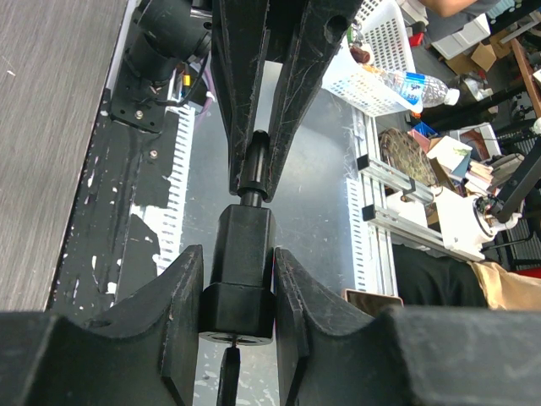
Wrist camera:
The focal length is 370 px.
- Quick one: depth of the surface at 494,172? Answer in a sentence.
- The surface at 494,172 sits about 279.4 cm away.
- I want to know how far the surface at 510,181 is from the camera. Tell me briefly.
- Approximately 80.6 cm.
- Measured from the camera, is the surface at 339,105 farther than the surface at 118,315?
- yep
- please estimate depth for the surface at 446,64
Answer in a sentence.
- That's 395.4 cm.
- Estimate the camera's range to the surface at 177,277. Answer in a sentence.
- It's roughly 10.1 cm from the lens.
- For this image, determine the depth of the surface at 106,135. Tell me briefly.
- Looks like 43.1 cm.
